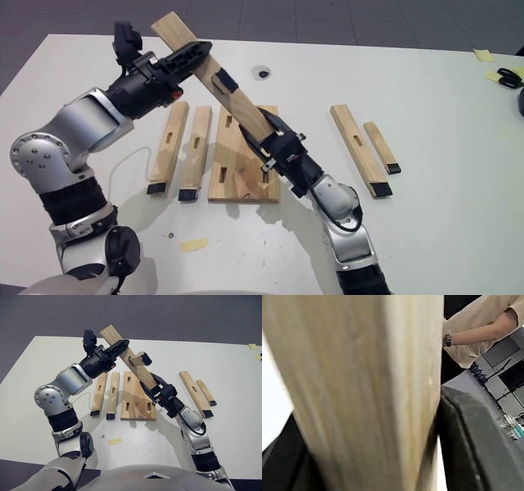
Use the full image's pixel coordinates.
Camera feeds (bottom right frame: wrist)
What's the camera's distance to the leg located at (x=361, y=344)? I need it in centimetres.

Estimated at 4.5 centimetres.

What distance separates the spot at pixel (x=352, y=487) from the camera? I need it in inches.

2.6 inches or so.

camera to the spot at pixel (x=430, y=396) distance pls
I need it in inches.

The spot at pixel (x=430, y=396) sits about 2.7 inches away.

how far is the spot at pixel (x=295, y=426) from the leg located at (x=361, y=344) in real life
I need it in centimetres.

Around 3.4 centimetres, point to point.

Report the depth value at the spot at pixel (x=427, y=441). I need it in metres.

Close to 0.072 metres.

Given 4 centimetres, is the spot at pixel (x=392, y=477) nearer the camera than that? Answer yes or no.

no

